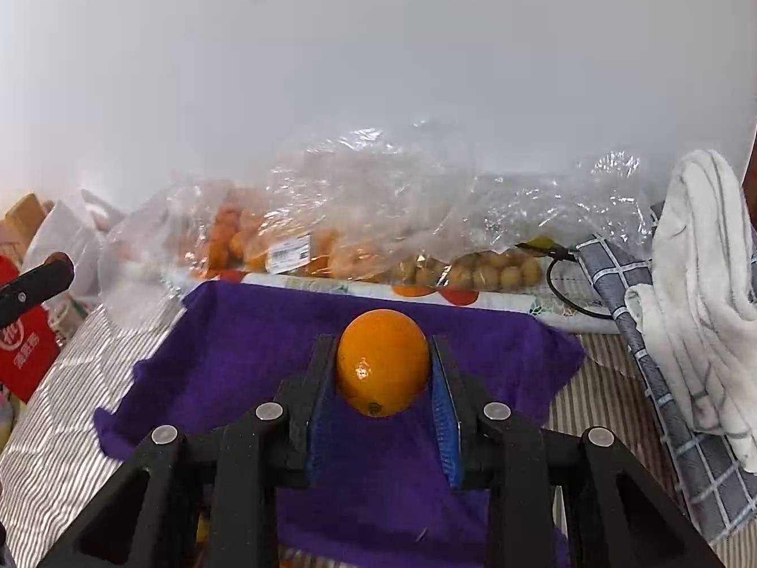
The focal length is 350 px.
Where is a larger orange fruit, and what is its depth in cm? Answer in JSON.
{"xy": [383, 352], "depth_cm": 10.0}
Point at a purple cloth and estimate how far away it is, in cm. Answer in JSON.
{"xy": [380, 506], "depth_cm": 19.0}
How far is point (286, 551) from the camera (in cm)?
16.9
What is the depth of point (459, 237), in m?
0.340
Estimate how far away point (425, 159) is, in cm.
32.8
